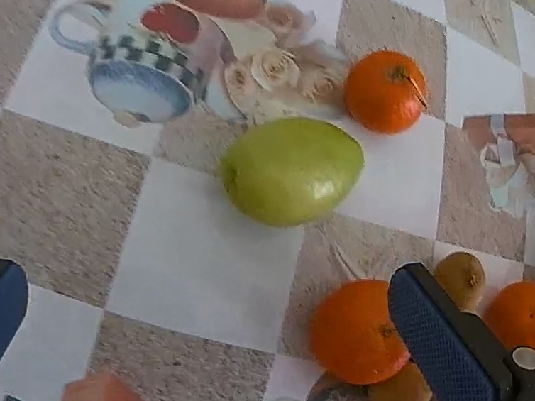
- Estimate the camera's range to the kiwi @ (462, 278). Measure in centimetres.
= 15.0
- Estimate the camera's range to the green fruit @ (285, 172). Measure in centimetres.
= 14.1
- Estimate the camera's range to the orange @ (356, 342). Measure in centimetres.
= 12.8
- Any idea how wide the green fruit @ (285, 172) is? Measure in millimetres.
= 37
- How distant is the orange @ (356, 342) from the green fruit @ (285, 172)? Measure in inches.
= 2.5
